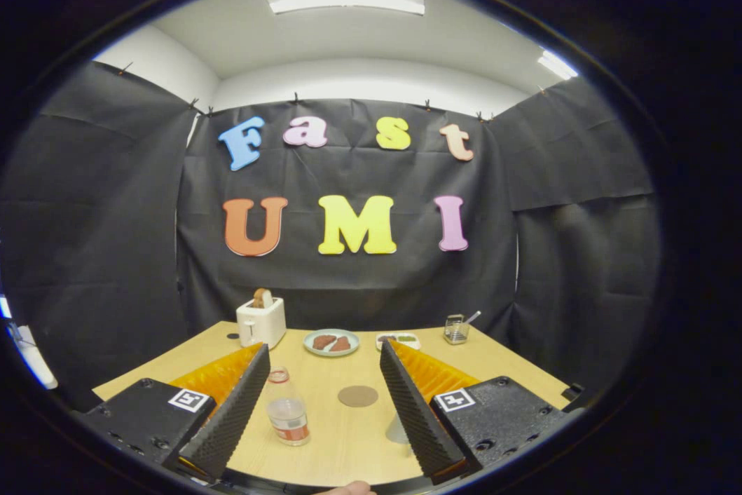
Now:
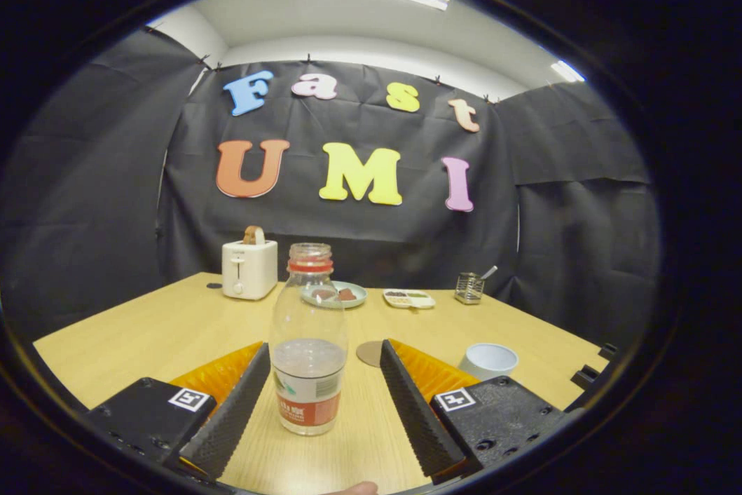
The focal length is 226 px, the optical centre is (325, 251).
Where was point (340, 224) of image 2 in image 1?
[340, 276]
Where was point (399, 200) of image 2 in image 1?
[393, 249]
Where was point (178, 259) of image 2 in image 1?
[199, 309]
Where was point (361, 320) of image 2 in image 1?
[354, 366]
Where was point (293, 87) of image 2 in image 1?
[285, 135]
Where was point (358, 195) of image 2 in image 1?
[354, 247]
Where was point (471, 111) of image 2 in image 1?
[464, 136]
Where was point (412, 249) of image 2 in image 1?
[408, 292]
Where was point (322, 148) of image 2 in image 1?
[318, 202]
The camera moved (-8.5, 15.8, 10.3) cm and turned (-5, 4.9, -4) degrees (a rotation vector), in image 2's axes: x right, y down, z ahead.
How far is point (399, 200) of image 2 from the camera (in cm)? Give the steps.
Match in image 1: (393, 249)
Lens distortion: too large to triangulate
Estimated depth ≈ 88.2 cm
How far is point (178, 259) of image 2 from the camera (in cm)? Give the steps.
Match in image 1: (199, 309)
Lens distortion: too large to triangulate
Estimated depth ≈ 83.8 cm
